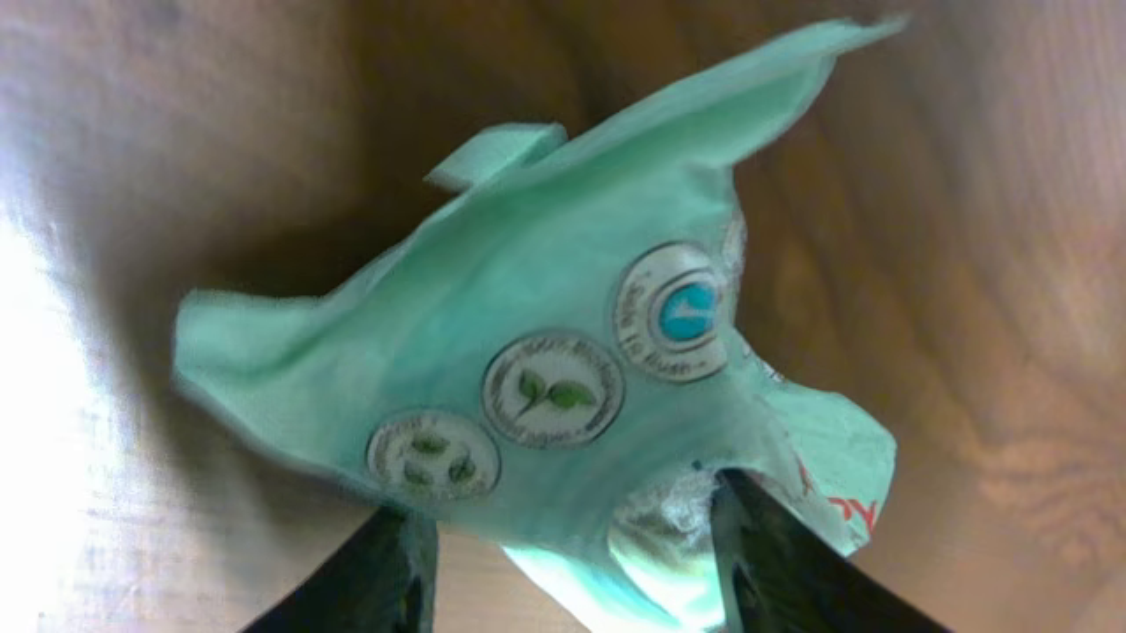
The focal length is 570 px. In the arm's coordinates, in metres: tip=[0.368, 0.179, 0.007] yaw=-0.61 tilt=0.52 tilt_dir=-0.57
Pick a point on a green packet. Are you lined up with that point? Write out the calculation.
Green packet: at (521, 385)
Spot straight below the gripper: (556, 523)
Offset right in the picture: about -0.008 m
Offset up in the picture: about 0.032 m
Picture right, in the arm's axes = (cos(yaw), sin(yaw)) = (cos(-0.61), sin(-0.61)) = (0.820, -0.573)
Picture up, in the arm's axes = (-sin(yaw), cos(yaw)) = (0.573, 0.820)
Move = offset right * picture right + offset up * picture up = -0.008 * (0.820, -0.573) + 0.032 * (0.573, 0.820) = (0.012, 0.031) m
Target = tip + move = (0.368, 0.179) + (0.012, 0.031) = (0.380, 0.210) m
Length of the move = sqrt(0.012^2 + 0.031^2) = 0.033 m
Lined up (within 0.02 m)? 0.033 >= 0.02, so no
